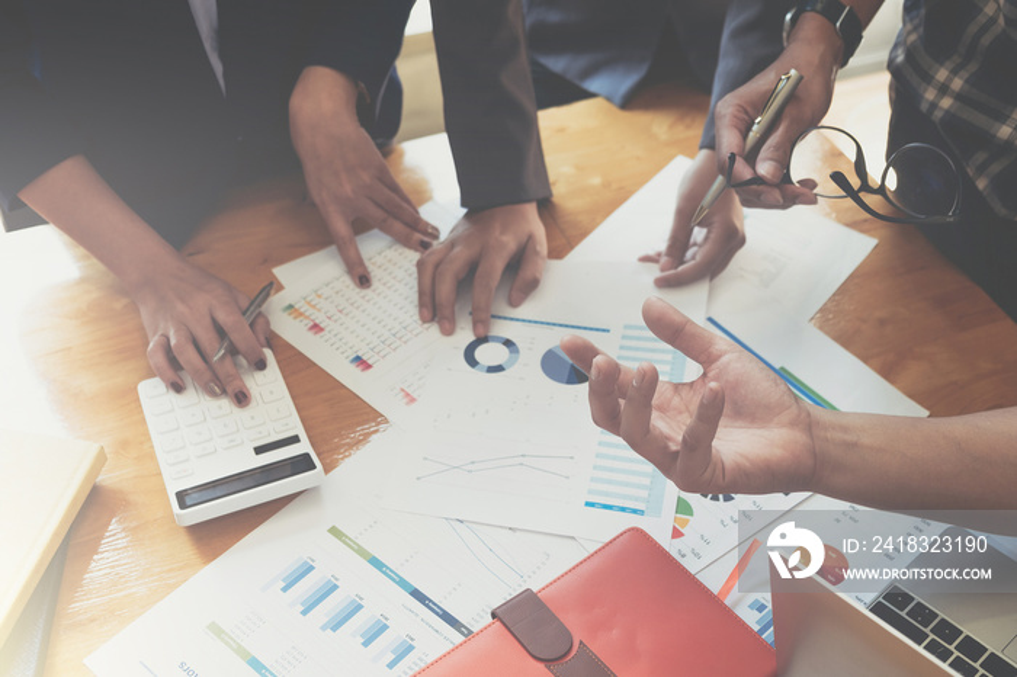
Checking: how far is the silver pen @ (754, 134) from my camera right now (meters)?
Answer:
The silver pen @ (754, 134) sits about 0.675 m away.
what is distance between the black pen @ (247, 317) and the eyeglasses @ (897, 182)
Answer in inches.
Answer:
17.8 in
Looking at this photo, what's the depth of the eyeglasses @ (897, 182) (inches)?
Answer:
27.7 in from the camera.
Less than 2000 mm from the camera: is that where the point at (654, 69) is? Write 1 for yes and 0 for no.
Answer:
1
